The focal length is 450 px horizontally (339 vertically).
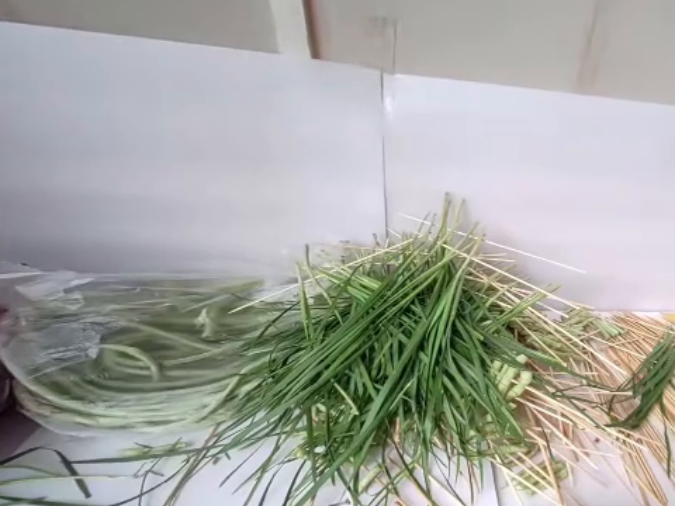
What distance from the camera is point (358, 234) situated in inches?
23.74

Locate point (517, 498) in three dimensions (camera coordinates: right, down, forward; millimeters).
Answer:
(134, 266, 304)

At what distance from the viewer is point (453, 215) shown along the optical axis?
0.557m

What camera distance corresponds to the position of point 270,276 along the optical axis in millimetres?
592

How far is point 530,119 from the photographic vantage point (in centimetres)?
50.9

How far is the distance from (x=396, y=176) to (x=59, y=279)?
0.339 m

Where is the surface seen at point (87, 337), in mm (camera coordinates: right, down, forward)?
(-213, 108, 493)

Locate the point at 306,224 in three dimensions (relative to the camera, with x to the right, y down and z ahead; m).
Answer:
(-0.030, -0.042, 0.603)

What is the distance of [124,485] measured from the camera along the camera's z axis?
40.1cm

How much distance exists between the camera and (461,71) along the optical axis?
0.512m

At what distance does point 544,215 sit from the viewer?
55.8 centimetres

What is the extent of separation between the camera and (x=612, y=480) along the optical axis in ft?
1.015

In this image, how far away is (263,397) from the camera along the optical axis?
0.453 m
